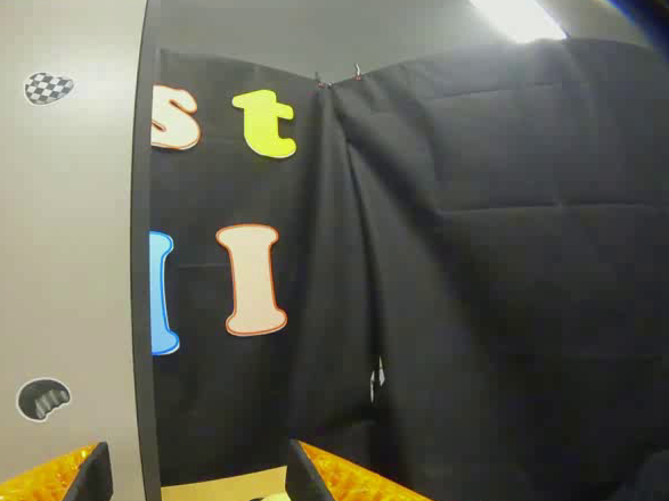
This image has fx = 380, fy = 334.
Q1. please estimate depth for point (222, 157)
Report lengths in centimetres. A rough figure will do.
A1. ~110 cm

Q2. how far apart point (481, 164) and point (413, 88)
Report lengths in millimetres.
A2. ~309 mm

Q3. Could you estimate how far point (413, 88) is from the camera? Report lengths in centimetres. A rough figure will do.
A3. ~88 cm

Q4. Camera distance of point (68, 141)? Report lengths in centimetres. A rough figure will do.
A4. ~25 cm

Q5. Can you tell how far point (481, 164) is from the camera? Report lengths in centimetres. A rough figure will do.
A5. ~76 cm

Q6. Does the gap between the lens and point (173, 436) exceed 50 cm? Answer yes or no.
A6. yes

